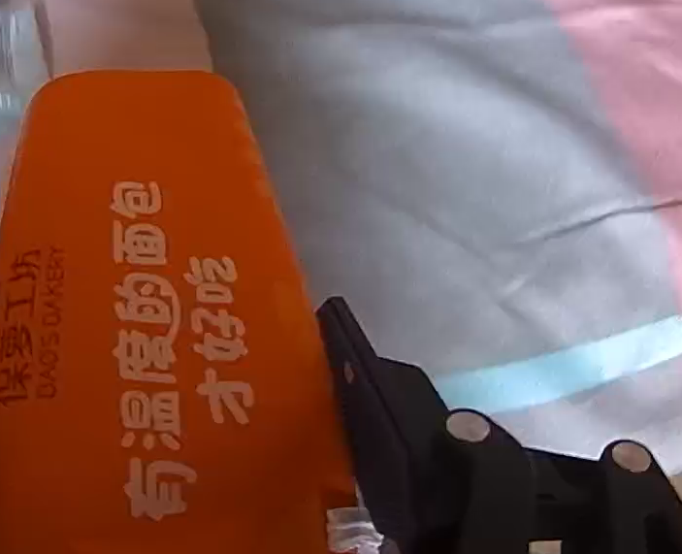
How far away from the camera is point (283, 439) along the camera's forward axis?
9.1cm

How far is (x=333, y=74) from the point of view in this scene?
20.7 centimetres

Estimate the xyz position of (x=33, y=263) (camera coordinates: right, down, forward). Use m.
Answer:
(-0.053, -0.001, 0.095)

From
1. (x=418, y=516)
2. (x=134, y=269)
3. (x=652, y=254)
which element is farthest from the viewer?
(x=652, y=254)

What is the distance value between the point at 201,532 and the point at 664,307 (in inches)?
7.48

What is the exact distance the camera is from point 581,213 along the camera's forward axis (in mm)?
207

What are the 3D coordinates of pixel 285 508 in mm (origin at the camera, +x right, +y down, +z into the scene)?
(-6, 34, 84)

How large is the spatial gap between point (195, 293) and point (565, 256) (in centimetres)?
14.5

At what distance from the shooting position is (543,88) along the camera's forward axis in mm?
220

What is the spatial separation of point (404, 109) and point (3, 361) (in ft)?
0.531

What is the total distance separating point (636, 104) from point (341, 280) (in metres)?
0.151

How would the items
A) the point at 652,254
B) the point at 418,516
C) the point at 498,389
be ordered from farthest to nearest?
the point at 652,254 > the point at 498,389 > the point at 418,516

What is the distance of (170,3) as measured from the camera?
0.207m

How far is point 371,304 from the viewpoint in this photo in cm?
18.7

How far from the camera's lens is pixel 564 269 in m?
0.200

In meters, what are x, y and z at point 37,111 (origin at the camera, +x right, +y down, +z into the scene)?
(-0.069, -0.037, 0.120)

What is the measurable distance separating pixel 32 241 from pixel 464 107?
162 millimetres

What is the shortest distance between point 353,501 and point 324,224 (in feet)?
0.375

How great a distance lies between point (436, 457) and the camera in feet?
0.273

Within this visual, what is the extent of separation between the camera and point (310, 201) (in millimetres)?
193

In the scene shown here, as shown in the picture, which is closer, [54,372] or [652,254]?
[54,372]

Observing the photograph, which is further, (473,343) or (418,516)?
(473,343)

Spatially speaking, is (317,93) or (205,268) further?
(317,93)
